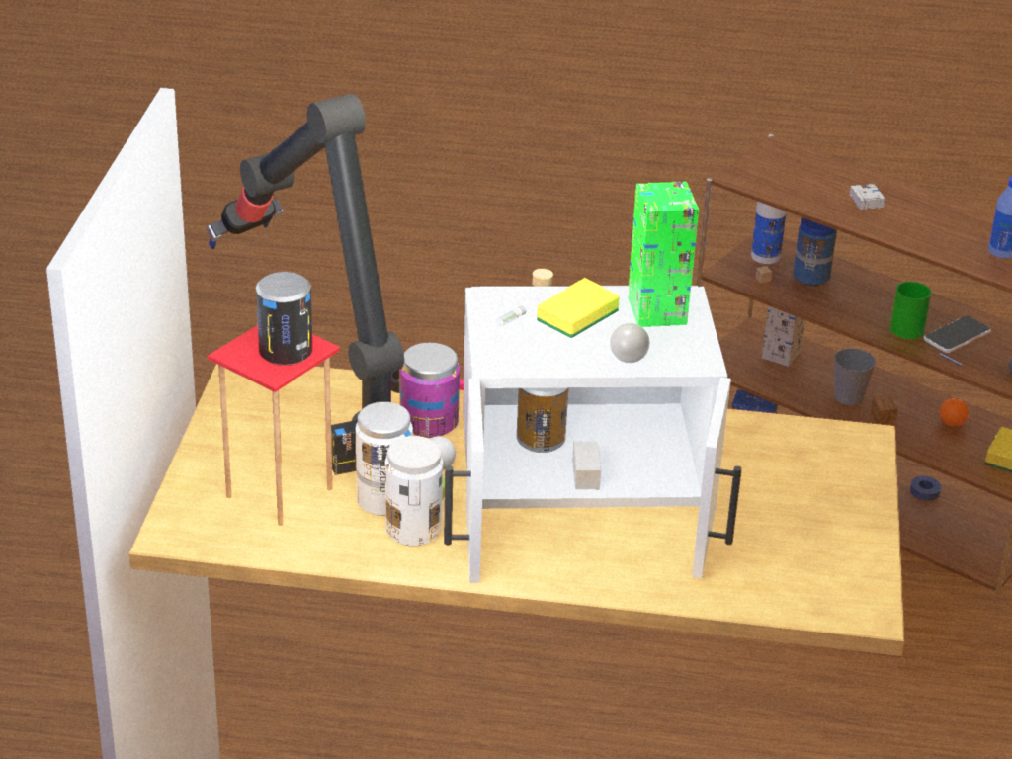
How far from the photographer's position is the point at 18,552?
13.844 feet

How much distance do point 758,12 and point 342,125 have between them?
407.8 centimetres

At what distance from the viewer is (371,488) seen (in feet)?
9.299

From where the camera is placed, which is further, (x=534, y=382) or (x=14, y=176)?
(x=14, y=176)

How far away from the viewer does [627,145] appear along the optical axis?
19.113 feet

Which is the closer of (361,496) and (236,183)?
(361,496)

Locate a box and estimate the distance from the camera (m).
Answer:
(662, 254), 2.809 m

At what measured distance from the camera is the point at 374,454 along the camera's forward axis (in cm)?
279.7

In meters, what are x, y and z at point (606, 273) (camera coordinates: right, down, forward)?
(0.263, -0.278, 5.232)

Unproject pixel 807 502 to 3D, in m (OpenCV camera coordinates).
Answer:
(0.442, 0.180, 2.923)

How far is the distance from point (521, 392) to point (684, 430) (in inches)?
10.78

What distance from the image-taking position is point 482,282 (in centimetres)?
517.6

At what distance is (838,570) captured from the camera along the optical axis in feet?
9.173

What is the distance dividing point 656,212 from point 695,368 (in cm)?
22.3

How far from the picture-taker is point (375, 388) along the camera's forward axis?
294.2 cm

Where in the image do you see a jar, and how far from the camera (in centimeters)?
[413, 491], 274.9 centimeters

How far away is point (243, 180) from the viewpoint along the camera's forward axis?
306.1 cm

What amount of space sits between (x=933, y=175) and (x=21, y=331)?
8.517 feet

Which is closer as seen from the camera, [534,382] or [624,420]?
[534,382]
